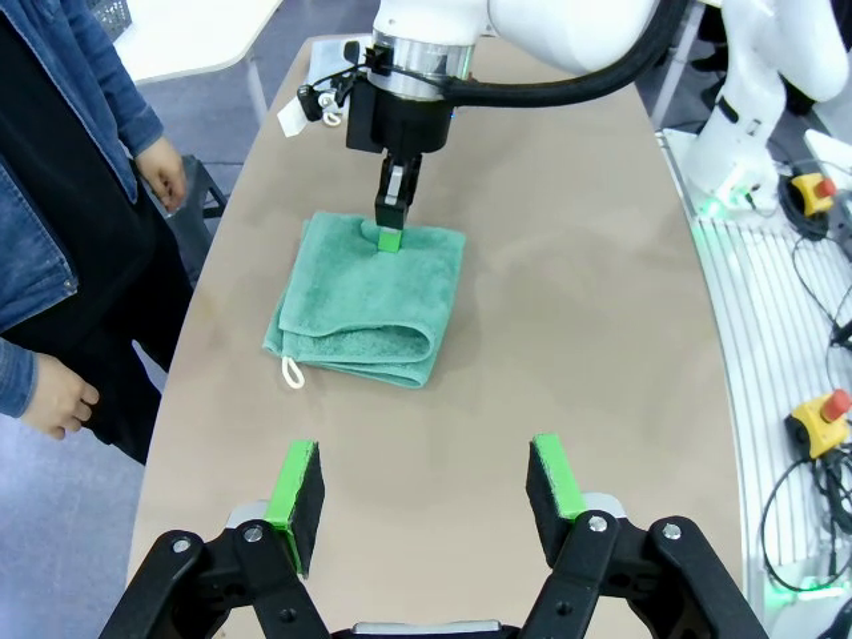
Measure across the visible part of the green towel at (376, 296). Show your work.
Actual size ≈ 17.0 cm
Opposite edges: (291, 277), (450, 314)
Apparent size = √((450 - 291)² + (314 - 277)²) = 163 px
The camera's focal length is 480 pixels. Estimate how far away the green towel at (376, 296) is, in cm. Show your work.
Depth = focal length · actual size / apparent size = 480 · 17.0 / 163 = 50.1 cm
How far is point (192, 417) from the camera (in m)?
0.441
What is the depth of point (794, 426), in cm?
54.9
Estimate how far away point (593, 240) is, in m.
0.544
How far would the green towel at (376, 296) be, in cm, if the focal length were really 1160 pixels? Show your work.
Depth = focal length · actual size / apparent size = 1160 · 17.0 / 163 = 121.0 cm
